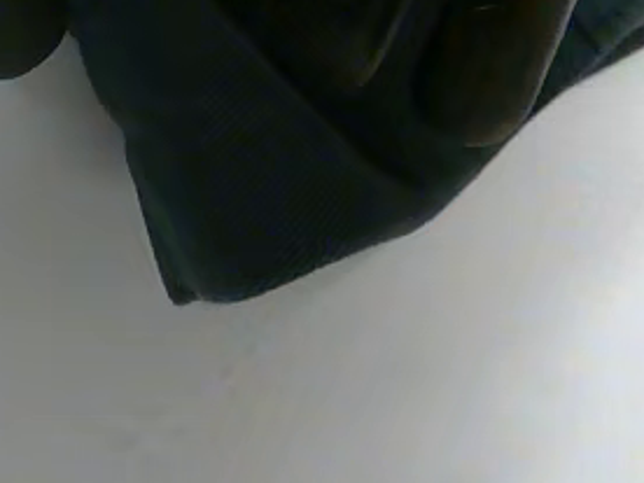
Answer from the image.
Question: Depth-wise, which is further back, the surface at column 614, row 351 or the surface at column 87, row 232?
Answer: the surface at column 614, row 351

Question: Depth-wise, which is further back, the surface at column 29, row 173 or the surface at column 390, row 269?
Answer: the surface at column 390, row 269

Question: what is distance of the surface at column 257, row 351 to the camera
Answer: approximately 0.132 m

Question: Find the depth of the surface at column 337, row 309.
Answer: approximately 0.139 m

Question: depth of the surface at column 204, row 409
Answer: approximately 0.127 m

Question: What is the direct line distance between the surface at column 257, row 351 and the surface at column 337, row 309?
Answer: approximately 0.014 m

